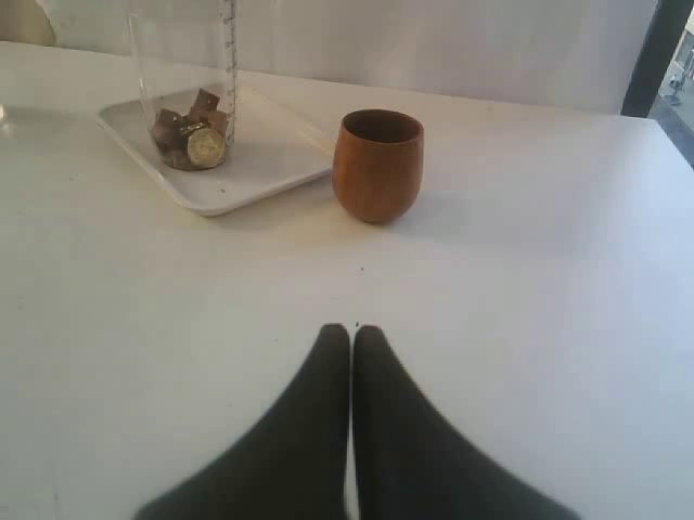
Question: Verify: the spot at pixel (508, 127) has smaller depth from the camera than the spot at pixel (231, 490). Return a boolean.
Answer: False

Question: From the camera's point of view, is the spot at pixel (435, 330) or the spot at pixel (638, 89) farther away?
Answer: Looks like the spot at pixel (638, 89).

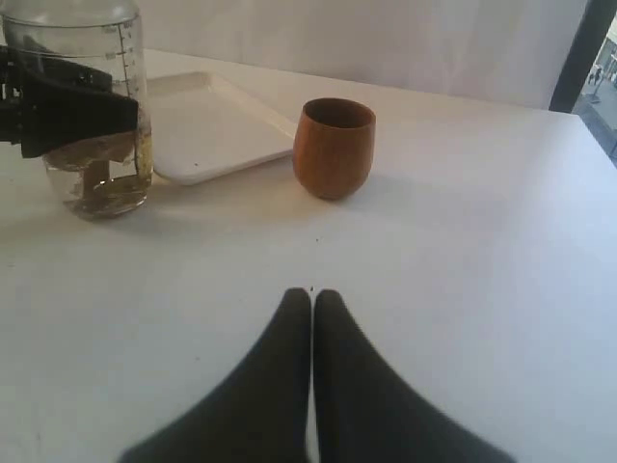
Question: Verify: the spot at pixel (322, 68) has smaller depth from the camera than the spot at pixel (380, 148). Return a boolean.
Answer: False

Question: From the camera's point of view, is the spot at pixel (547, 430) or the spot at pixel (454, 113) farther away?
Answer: Looks like the spot at pixel (454, 113).

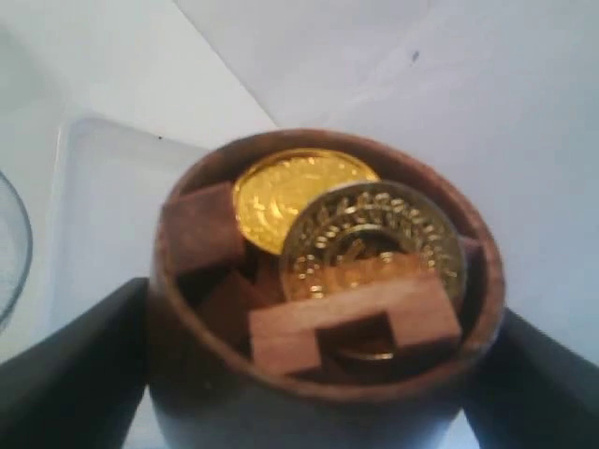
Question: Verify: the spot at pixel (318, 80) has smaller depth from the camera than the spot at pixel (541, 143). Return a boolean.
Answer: False

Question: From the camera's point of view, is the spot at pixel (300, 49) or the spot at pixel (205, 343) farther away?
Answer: Looks like the spot at pixel (300, 49).

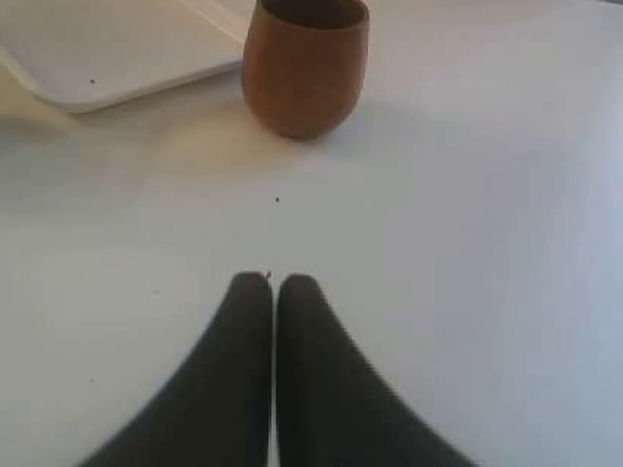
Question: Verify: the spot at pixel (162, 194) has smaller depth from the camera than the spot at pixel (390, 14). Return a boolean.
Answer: True

